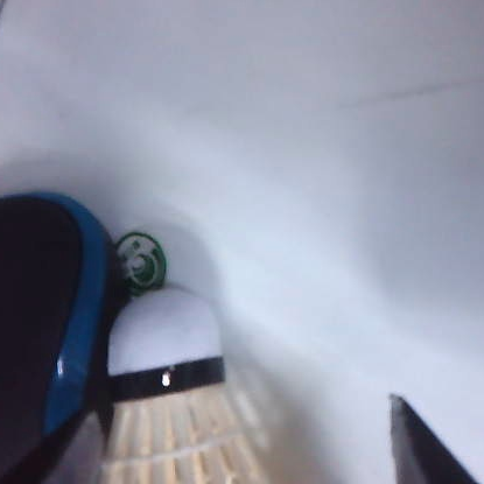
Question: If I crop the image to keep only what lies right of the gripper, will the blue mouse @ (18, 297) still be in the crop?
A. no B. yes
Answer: A

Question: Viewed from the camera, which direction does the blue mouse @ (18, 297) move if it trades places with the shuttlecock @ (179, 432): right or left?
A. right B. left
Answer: A

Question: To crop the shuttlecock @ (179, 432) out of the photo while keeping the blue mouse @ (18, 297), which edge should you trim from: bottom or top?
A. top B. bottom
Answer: B

